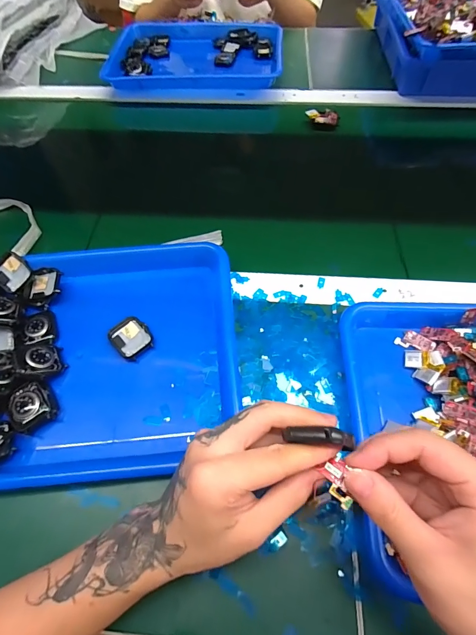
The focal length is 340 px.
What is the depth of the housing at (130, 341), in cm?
36.4
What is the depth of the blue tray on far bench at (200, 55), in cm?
67.8
